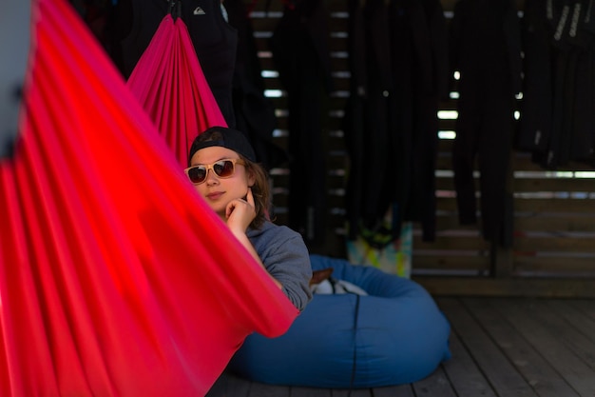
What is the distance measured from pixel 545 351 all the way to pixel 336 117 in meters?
1.48

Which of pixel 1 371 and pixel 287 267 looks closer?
pixel 1 371

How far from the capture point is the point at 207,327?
1.19 meters

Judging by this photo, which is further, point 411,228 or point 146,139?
point 411,228

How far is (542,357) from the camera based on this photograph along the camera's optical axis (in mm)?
2697

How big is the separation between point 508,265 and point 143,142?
9.95ft

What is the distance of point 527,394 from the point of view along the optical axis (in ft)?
7.59

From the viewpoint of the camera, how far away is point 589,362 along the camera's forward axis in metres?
2.65

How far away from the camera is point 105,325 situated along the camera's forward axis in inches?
40.9

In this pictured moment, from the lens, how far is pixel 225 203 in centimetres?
144

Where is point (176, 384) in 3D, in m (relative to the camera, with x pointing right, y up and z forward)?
(-0.18, -0.28, 1.12)

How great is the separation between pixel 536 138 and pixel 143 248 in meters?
2.49

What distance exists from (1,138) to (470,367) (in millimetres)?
2063

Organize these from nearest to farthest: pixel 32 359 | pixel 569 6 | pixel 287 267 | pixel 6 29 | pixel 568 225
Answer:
1. pixel 6 29
2. pixel 32 359
3. pixel 287 267
4. pixel 569 6
5. pixel 568 225

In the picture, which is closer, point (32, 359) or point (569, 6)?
point (32, 359)

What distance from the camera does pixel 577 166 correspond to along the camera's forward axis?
11.6ft

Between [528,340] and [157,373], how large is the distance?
217 cm

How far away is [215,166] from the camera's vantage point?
1434 mm

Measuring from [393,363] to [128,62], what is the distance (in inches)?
48.6

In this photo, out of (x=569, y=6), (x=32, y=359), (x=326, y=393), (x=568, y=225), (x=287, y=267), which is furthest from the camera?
(x=568, y=225)

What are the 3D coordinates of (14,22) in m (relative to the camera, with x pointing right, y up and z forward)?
(-0.34, 0.21, 0.89)

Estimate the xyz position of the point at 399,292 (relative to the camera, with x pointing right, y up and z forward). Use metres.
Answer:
(0.37, -0.34, 2.70)

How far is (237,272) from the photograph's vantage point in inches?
43.4
